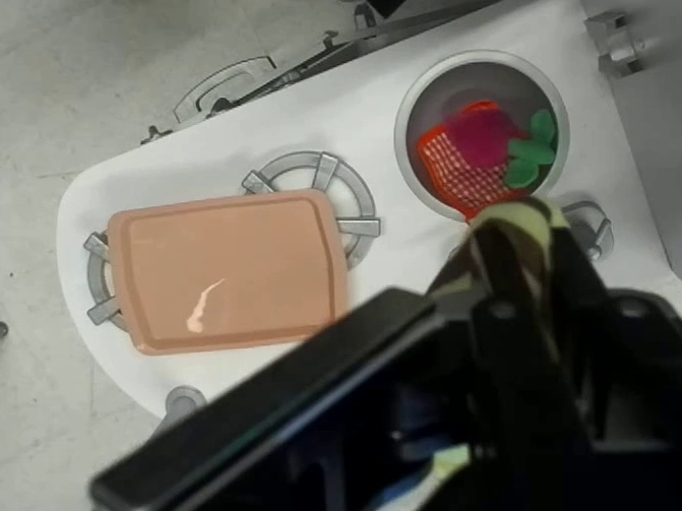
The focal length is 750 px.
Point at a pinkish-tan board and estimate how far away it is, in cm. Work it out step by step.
Location: (227, 268)
Edges: (111, 289), (345, 258)
Size in the image = √((345 − 111)² + (289 − 258)²) = 236 px
Real size ≈ 23.5 cm
Depth = focal length × real size / size in the image = 750 × 23.5 / 236 = 74.7 cm
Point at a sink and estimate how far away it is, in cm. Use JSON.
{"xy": [492, 79], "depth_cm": 69.7}
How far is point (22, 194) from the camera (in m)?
1.239
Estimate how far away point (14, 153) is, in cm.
122.2
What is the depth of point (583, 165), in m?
0.694
